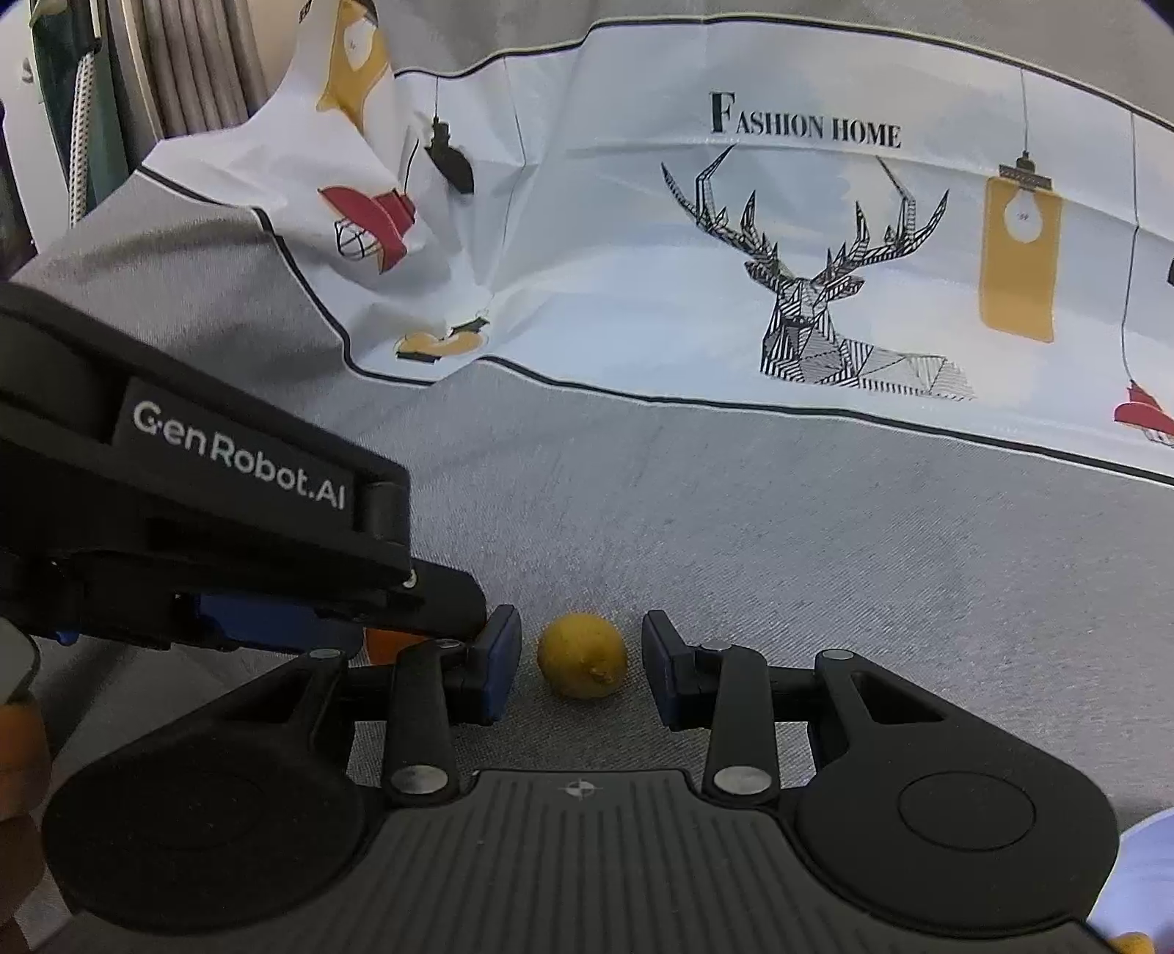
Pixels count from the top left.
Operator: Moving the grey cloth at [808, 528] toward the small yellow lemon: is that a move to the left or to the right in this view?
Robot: left
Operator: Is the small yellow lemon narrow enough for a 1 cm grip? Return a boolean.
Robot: false
